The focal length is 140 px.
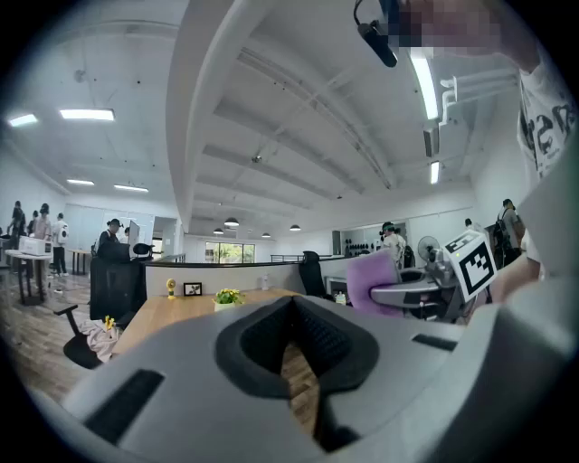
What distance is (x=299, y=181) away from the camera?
4731 mm

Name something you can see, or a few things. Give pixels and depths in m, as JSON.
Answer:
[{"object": "potted plant", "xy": [227, 297], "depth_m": 0.695}]

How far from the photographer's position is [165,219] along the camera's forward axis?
3.91m

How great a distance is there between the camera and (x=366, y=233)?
212.85 inches

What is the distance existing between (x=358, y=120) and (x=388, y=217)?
3.99 meters

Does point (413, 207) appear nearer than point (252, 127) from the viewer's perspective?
No

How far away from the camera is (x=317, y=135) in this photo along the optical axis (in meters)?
2.70

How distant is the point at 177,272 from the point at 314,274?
4.849 ft

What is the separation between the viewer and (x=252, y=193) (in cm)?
507.0

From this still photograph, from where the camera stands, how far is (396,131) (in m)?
2.10

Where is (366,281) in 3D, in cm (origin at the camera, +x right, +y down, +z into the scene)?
(12.5, 8.5, 19.7)

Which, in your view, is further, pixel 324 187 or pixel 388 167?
pixel 324 187

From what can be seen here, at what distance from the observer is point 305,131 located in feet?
8.58

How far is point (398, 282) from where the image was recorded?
0.17 metres

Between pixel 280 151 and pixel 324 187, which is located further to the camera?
pixel 324 187

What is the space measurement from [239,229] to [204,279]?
519.9 cm

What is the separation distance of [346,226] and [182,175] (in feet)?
18.69

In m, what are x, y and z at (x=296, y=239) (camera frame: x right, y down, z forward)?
(0.274, 0.424, 6.185)
